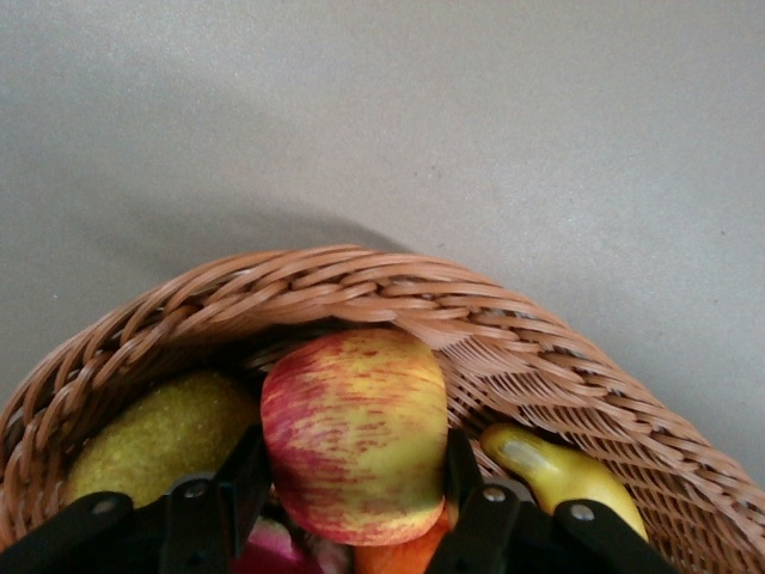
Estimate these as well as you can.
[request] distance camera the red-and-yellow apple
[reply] The red-and-yellow apple lies at roughly 0.121 meters from the camera.
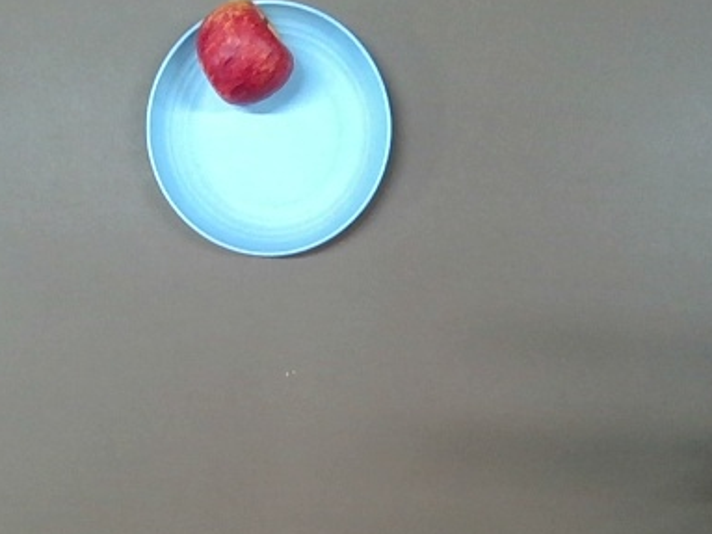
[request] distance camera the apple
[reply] The apple lies at roughly 0.523 meters from the camera.
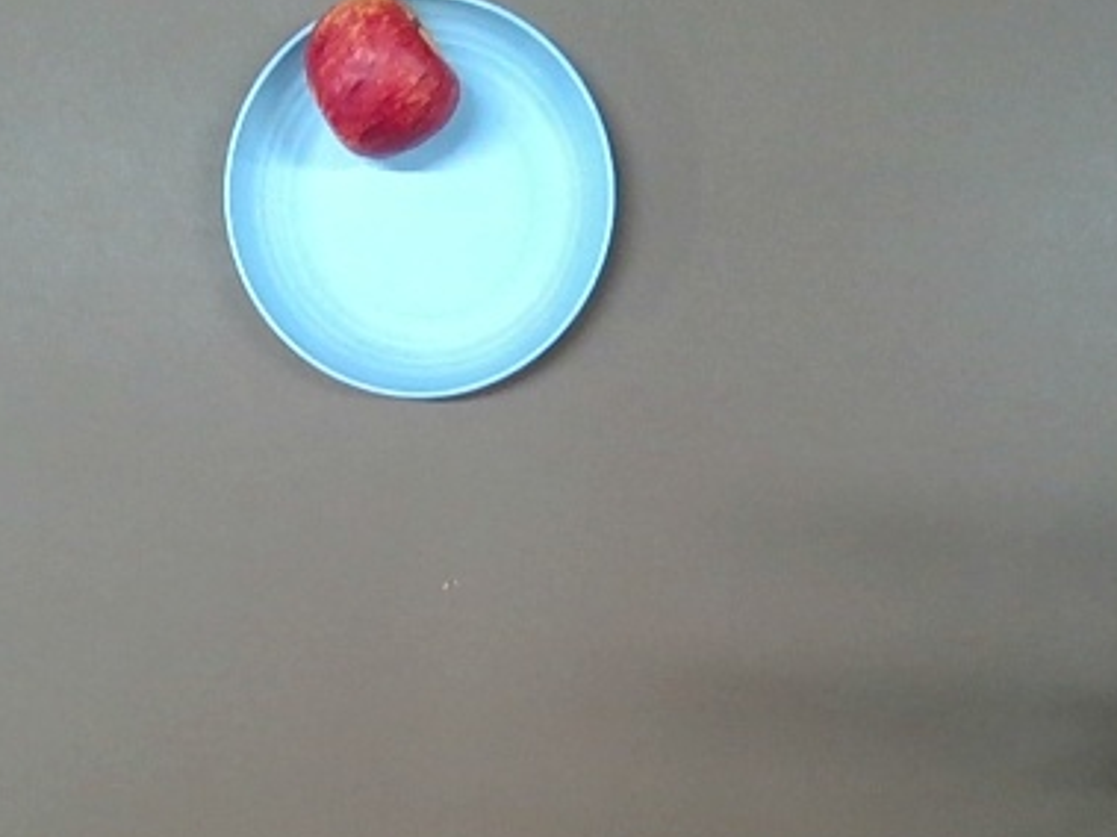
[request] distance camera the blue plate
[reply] The blue plate lies at roughly 0.593 meters from the camera.
